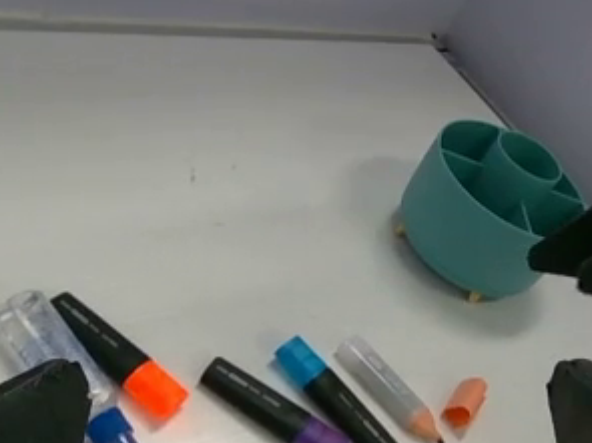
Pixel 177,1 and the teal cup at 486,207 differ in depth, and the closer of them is the teal cup at 486,207.
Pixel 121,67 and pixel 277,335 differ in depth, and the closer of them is pixel 277,335.
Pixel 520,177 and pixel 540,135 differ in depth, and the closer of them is pixel 520,177.
